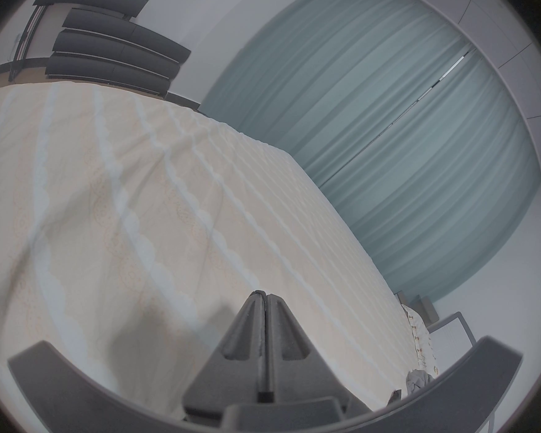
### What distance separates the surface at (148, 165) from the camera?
15.5 cm

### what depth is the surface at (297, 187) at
61.3 cm

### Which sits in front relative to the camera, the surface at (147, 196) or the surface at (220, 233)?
the surface at (147, 196)

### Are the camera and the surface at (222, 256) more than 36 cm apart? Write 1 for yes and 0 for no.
0

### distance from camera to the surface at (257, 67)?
127.8 cm

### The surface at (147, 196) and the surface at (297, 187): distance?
53.7 cm

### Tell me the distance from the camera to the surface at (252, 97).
139.1 cm

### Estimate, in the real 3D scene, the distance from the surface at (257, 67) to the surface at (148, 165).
185.2 cm

